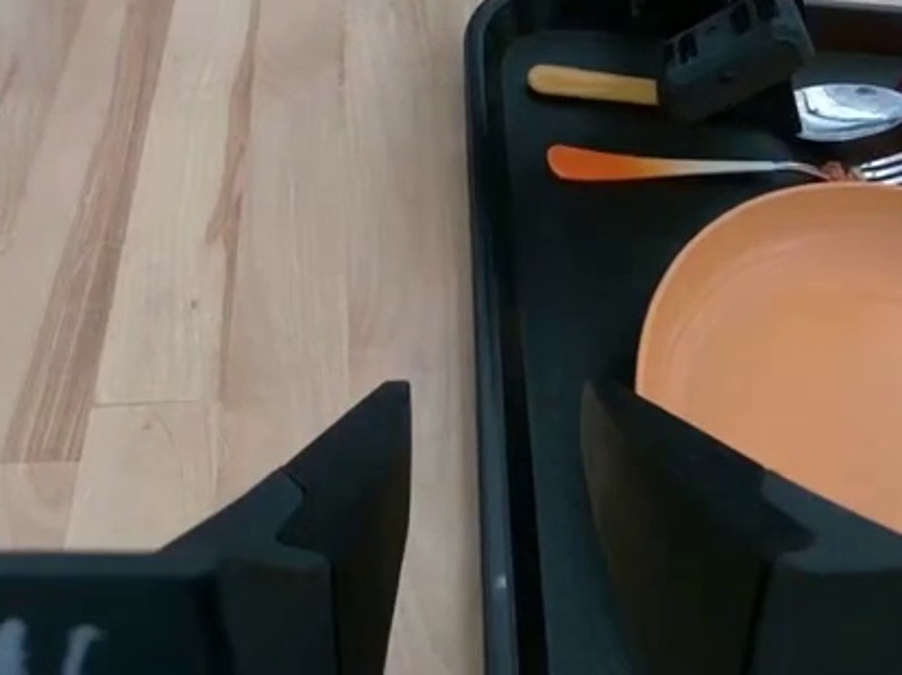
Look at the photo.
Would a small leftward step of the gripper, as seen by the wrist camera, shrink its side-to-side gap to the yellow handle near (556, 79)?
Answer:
No
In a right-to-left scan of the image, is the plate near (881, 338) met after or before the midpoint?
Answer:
Before
